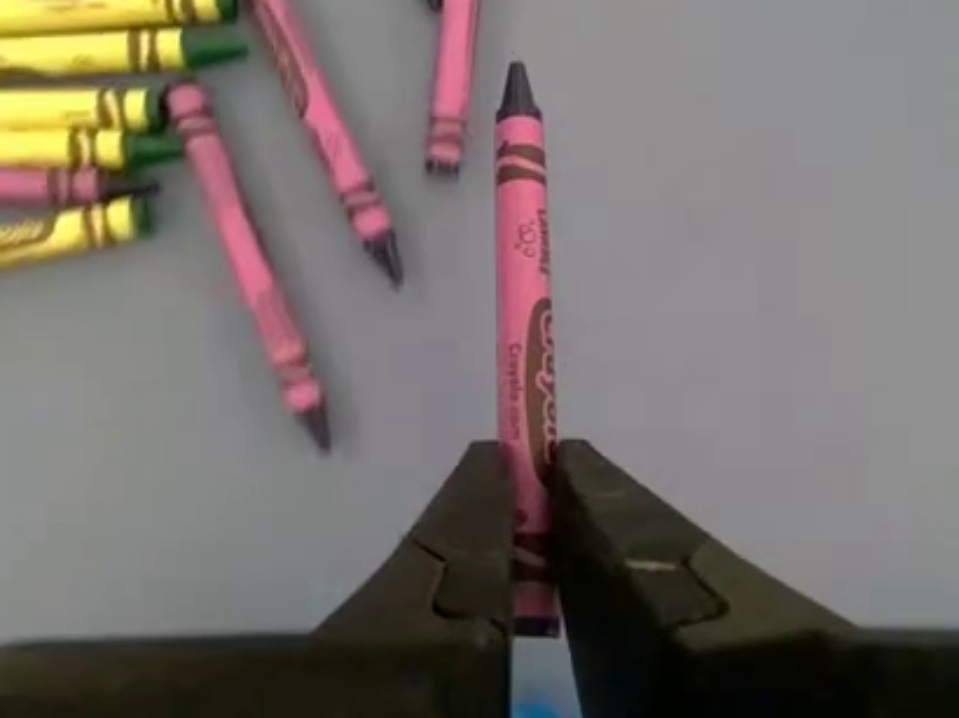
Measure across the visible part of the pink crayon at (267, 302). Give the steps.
True span ≈ 9.0 cm
Opposite edges: (180, 85), (326, 450)
Span in the image = √((326 − 180)² + (450 − 85)²) = 393 px
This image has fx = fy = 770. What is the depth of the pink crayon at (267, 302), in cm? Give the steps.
Depth = focal length × true span ÷ span in the image = 770 × 9.0 ÷ 393 = 17.6 cm
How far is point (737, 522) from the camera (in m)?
0.19
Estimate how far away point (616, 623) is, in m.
0.07
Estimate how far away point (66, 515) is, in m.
0.19
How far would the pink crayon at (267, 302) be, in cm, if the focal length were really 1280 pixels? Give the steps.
Depth = focal length × true span ÷ span in the image = 1280 × 9.0 ÷ 393 = 29.3 cm
